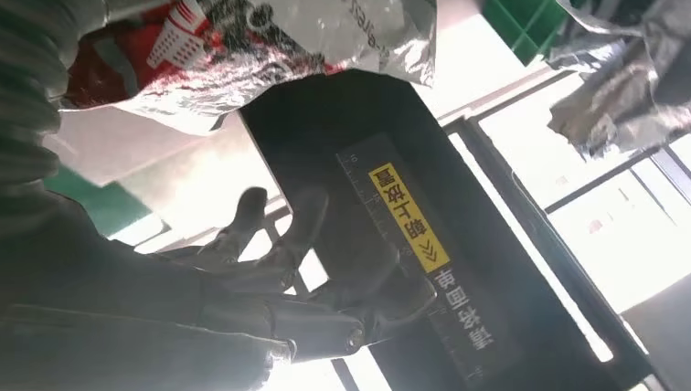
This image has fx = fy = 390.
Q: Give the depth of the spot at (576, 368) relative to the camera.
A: 26.1 cm
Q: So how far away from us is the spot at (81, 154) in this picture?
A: 28.1 cm
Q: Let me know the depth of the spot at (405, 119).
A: 30.9 cm
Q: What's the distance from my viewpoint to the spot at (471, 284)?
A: 27.4 cm
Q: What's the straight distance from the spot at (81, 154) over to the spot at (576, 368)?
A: 37.5 cm
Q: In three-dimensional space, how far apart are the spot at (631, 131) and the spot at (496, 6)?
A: 19.3 cm
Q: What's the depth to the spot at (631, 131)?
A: 25.6 cm
